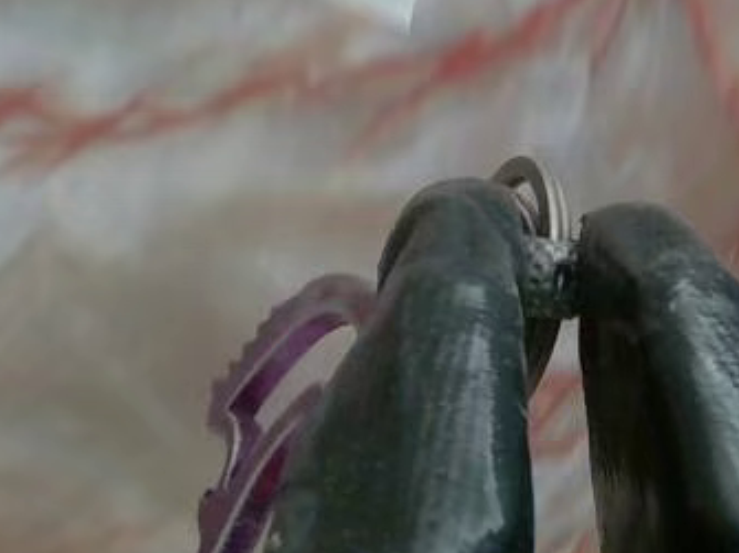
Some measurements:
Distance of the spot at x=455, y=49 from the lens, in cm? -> 26.1 centimetres
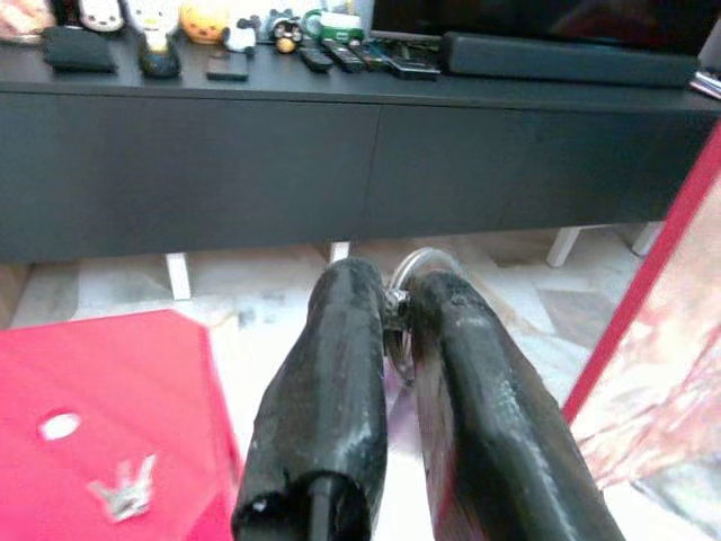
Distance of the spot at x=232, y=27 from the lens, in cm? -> 94.3 centimetres
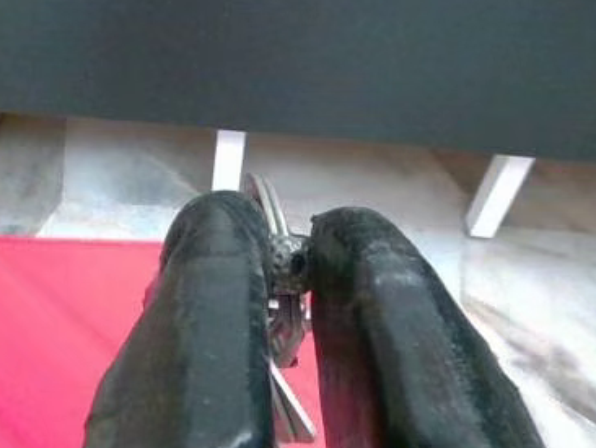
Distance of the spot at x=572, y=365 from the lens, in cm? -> 90.0 centimetres
